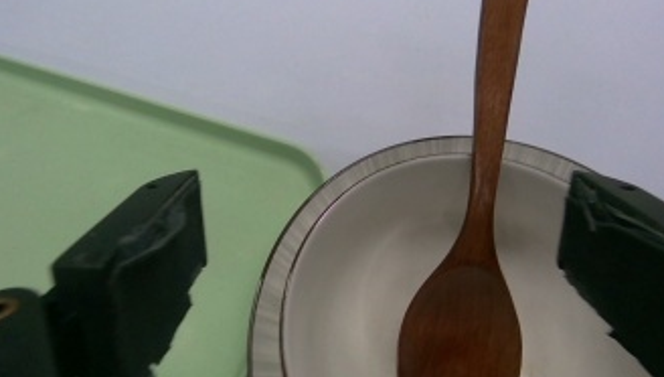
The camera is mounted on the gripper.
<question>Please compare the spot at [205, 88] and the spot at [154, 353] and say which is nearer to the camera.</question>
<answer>the spot at [154, 353]</answer>
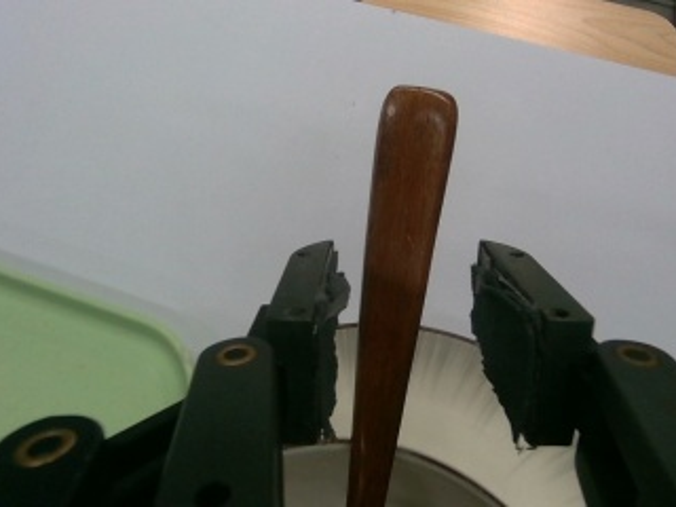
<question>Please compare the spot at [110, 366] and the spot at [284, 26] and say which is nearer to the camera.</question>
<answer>the spot at [110, 366]</answer>
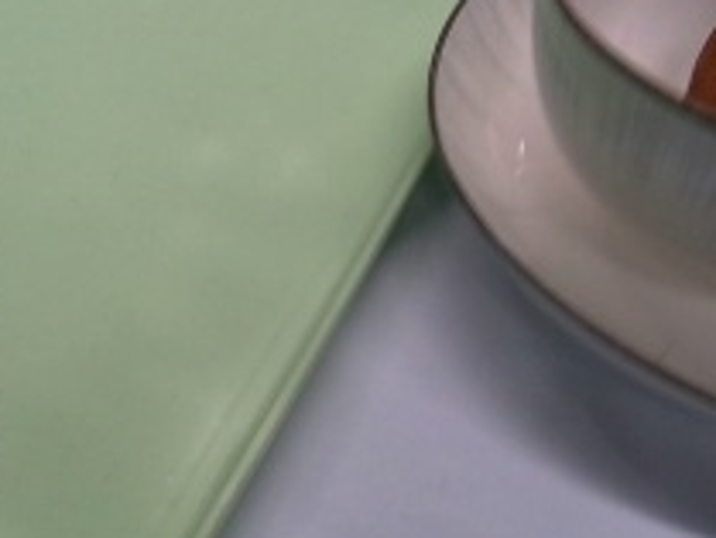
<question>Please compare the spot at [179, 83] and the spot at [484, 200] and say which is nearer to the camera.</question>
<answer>the spot at [484, 200]</answer>
